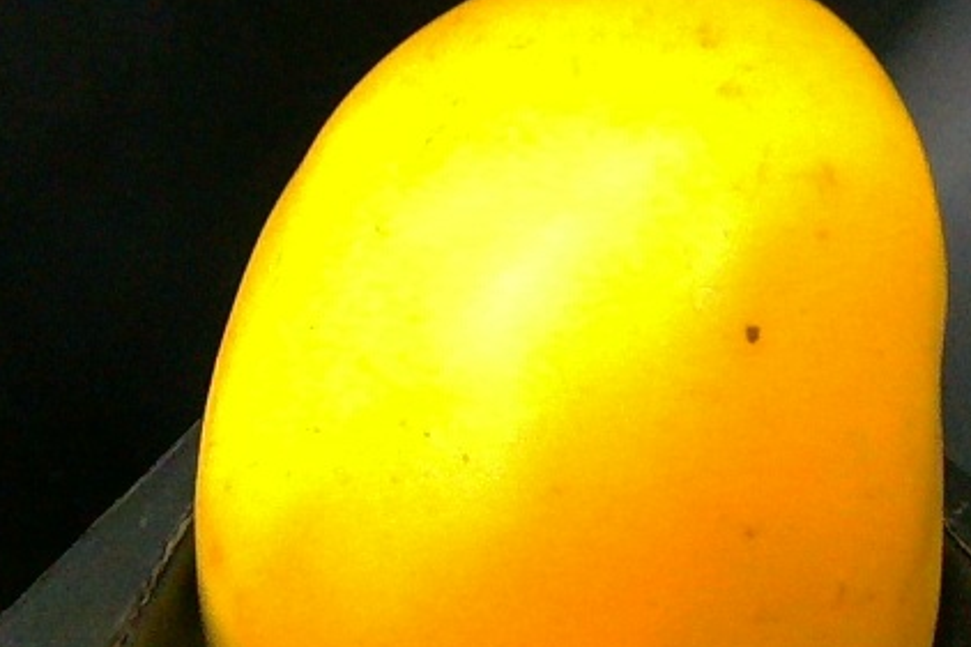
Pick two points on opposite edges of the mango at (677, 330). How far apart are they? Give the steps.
Actual size ≈ 5.6 cm
Endpoints: (226, 330), (942, 330)
Size in pixels = 942 - 226 = 716 px
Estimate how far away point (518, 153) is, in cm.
6.3
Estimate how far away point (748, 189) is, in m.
0.062
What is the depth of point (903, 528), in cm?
6.5
